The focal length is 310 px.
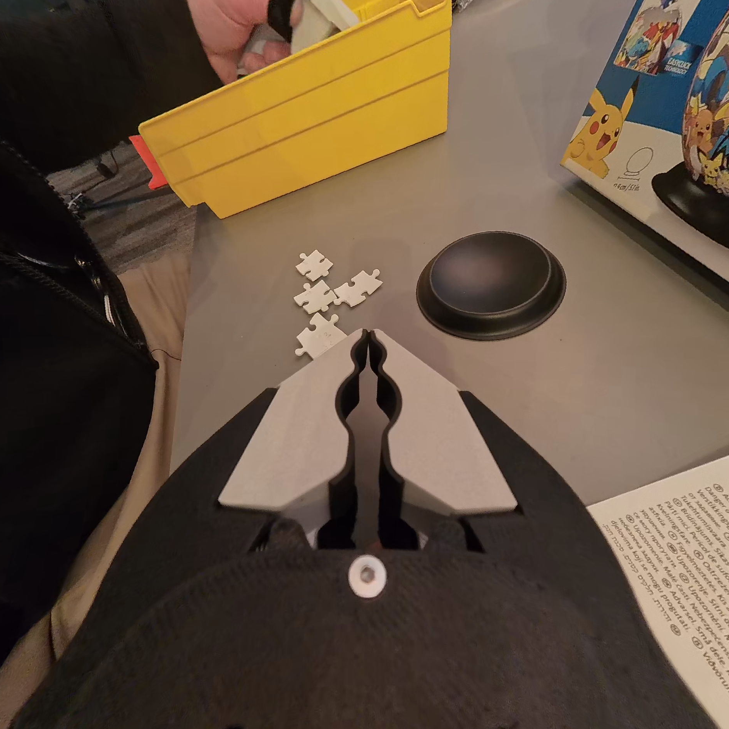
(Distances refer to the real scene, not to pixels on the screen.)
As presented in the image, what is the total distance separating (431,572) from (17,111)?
1.777 feet

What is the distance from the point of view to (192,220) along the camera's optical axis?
199.6cm

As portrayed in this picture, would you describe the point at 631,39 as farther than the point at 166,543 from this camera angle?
Yes

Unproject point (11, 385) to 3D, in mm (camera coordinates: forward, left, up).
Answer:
(173, 193, -11)

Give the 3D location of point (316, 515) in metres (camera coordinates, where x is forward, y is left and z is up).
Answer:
(0.070, 0.011, -0.033)

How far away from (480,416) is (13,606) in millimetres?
251

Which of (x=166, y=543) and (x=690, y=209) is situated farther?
(x=690, y=209)

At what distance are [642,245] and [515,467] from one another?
20.1 centimetres

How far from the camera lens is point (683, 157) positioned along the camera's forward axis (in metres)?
0.154

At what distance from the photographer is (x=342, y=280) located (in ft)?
0.819

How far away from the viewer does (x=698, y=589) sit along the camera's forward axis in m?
0.111

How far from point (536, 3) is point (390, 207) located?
0.437 meters

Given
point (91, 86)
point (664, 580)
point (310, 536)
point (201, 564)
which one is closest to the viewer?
point (201, 564)

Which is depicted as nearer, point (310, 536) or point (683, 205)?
point (310, 536)

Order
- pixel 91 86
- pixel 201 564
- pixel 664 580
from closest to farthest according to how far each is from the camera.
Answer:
pixel 201 564 → pixel 664 580 → pixel 91 86

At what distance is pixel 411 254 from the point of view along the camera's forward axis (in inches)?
9.50

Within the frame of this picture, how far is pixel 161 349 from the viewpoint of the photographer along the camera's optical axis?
296 millimetres

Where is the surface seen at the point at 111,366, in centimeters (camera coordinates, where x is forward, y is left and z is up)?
(23.0, 18.5, -0.1)

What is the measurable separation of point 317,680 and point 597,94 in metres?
0.294

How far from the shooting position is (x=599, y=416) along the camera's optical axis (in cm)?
14.8

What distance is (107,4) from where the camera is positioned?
30.2cm

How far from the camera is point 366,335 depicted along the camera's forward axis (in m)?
0.130

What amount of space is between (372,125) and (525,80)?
0.180m
